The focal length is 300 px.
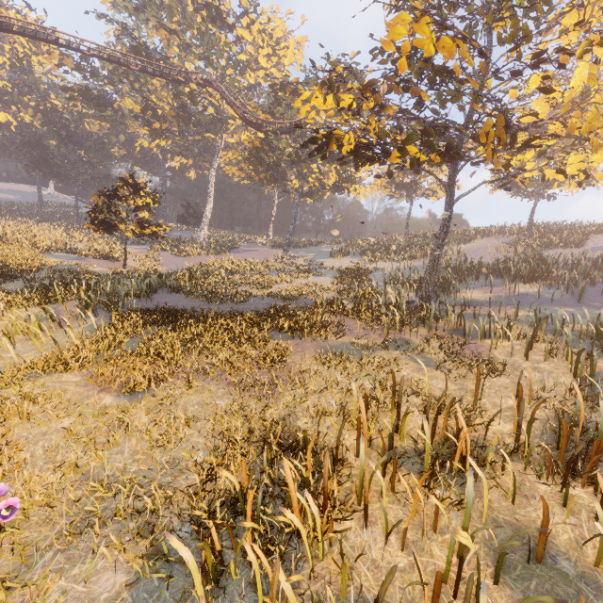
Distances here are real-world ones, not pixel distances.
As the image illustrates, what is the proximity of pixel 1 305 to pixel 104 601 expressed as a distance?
1488cm

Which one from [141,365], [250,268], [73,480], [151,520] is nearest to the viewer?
[151,520]

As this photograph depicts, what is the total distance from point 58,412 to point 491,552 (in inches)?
337

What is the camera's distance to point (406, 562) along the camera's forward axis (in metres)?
3.83

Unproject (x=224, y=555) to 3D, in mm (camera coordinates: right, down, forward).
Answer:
(-1028, 3398, 4035)

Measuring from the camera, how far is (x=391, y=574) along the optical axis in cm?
271

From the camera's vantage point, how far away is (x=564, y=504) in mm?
4547

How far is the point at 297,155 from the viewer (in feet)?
101

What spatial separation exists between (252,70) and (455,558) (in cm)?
5203

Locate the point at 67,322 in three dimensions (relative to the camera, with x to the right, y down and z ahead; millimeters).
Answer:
(-8633, 782, 11117)

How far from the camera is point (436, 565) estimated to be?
3.80 metres

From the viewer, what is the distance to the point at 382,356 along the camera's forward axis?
9805 mm

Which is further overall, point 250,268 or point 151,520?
point 250,268

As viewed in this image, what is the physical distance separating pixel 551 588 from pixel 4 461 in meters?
8.67

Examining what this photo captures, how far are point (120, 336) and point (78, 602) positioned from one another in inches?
336

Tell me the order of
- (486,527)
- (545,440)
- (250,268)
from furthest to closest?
(250,268)
(545,440)
(486,527)

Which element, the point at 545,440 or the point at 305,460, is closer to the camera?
the point at 305,460

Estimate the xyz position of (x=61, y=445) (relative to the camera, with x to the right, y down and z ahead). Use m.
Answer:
(-4.88, 2.92, 6.14)

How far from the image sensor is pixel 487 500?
4.29m

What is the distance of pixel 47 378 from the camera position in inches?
320

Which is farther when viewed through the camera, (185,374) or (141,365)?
(141,365)

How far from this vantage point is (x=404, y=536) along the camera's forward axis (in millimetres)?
3873

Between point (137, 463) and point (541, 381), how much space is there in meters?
9.95
